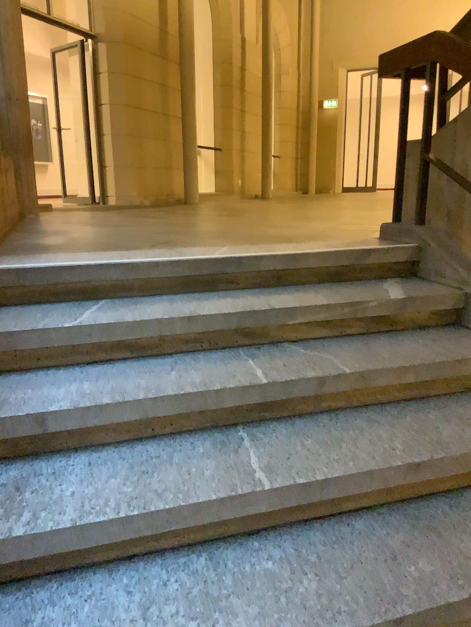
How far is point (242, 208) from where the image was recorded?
193 inches

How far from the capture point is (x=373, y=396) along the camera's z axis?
1.78m

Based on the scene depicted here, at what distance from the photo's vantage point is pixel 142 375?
1700mm

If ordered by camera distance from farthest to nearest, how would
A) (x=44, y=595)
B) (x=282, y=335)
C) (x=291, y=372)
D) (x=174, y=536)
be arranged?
1. (x=282, y=335)
2. (x=291, y=372)
3. (x=174, y=536)
4. (x=44, y=595)

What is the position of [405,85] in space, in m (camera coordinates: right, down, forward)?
(0.82, -1.06, 2.51)

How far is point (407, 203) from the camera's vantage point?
2691mm

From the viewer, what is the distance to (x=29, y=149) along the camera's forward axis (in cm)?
433

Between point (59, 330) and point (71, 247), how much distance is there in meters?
0.79

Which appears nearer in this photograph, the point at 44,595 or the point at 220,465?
the point at 44,595

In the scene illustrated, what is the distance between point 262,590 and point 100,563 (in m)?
0.40

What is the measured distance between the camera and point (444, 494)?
155 centimetres

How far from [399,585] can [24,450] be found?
1.05 metres

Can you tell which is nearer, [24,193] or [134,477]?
[134,477]

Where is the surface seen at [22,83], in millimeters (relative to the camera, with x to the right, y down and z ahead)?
(-1727, -1819, 4246)

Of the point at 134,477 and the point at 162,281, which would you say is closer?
the point at 134,477

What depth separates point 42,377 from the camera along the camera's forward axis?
1671 mm

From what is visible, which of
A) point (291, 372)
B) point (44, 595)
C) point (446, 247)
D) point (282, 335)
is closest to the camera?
point (44, 595)

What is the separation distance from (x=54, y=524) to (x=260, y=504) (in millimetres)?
504

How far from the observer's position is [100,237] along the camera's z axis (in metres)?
2.78

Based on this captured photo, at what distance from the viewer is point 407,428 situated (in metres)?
1.65

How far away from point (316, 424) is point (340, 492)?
0.29 meters

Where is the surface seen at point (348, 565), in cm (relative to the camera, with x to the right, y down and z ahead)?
(28, 63, 127)

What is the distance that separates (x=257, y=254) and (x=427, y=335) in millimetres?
771
